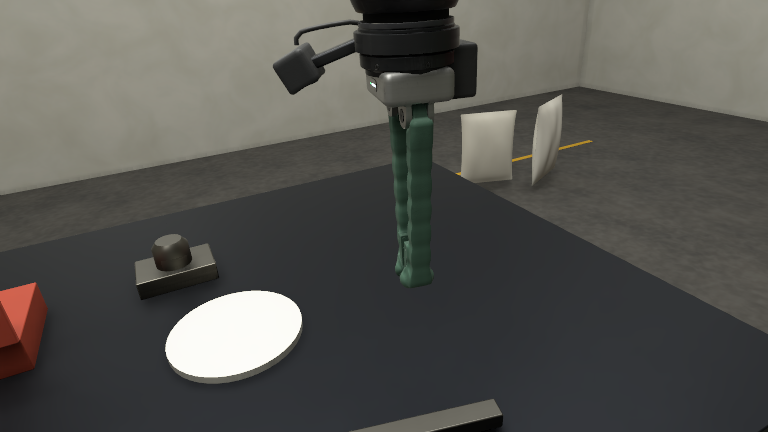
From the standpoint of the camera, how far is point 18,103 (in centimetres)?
325.7

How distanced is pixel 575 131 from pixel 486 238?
11.580 ft

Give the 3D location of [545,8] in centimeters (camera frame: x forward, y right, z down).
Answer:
(494.2, 166.5, -213.9)

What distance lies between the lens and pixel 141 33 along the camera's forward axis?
11.248 ft

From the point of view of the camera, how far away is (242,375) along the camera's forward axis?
582 millimetres

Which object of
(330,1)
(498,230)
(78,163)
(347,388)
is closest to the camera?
(347,388)

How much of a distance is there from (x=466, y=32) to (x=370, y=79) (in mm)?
4680

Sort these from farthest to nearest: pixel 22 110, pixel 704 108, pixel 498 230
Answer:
pixel 704 108 → pixel 22 110 → pixel 498 230

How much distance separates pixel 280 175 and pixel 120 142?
1.28 m

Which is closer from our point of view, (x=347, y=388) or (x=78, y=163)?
(x=347, y=388)

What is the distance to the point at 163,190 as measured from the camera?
10.877 feet

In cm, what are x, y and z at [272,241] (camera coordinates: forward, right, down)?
(90.0, -20.9, 4.8)

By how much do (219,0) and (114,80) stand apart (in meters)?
0.96

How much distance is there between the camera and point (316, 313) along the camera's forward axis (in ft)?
2.28

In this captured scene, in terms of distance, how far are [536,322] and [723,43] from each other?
15.341ft

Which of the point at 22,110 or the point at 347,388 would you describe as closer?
the point at 347,388

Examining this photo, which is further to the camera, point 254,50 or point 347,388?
point 254,50

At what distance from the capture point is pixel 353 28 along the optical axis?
161.84 inches

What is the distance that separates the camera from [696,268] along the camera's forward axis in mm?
2109

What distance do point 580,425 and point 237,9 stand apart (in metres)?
3.86

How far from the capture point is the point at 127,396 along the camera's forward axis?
1.868 feet

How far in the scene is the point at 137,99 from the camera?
11.712 feet

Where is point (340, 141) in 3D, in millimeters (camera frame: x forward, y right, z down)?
(4126, -374, -641)
